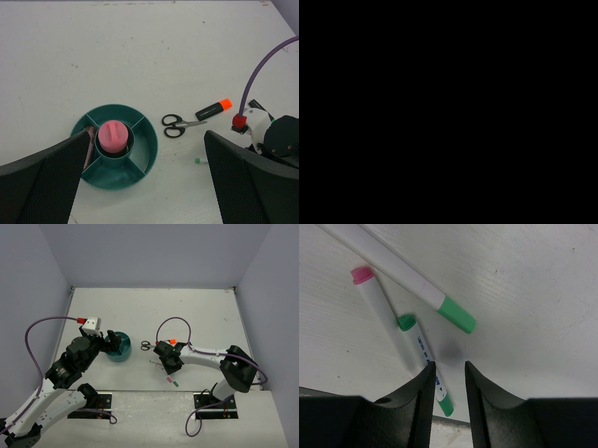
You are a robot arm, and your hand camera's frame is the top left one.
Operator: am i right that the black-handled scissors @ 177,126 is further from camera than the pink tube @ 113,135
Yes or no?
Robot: Yes
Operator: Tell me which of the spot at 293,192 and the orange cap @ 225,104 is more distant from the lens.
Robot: orange cap @ 225,104
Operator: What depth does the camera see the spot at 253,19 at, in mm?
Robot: 700
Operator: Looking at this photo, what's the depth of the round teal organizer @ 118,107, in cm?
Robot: 35.7
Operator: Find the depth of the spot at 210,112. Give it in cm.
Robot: 47.9
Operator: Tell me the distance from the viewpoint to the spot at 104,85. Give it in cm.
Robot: 47.4
